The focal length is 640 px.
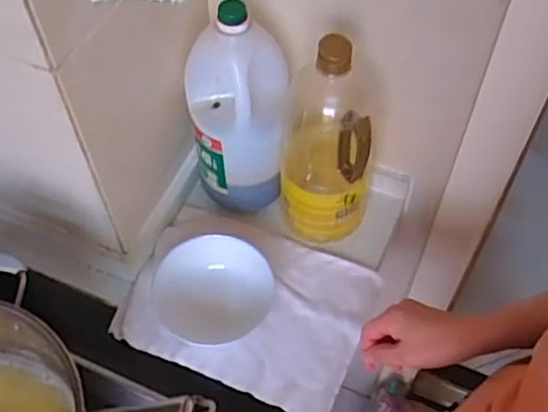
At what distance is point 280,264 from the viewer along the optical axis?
2.613 ft

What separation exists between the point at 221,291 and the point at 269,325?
70mm

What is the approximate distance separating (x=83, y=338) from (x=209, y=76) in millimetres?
324

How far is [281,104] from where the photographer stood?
0.729 m

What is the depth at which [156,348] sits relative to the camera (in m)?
0.743

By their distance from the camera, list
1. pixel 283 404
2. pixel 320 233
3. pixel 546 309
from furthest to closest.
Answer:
pixel 320 233, pixel 283 404, pixel 546 309

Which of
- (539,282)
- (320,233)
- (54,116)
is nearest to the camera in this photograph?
(54,116)

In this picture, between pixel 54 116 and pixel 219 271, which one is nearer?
pixel 54 116

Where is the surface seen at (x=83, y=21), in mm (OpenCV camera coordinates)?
(-186, -180, 635)

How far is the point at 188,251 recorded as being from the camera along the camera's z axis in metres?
0.747

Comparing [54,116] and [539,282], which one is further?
[539,282]

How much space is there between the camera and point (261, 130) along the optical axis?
0.743 metres

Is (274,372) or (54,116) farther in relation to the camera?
(274,372)

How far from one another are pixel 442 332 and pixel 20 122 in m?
0.465

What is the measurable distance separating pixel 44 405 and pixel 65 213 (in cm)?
21.6

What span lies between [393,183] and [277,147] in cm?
18.6

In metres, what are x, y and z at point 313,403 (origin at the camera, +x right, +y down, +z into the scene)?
(0.044, 0.217, 0.704)

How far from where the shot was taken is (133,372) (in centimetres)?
72.6

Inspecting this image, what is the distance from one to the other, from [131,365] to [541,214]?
5.055 feet

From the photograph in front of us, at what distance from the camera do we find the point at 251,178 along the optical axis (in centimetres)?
79.2

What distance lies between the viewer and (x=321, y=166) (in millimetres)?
812

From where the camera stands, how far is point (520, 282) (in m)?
1.806

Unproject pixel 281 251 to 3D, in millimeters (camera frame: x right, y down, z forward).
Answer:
(10, 58, 811)
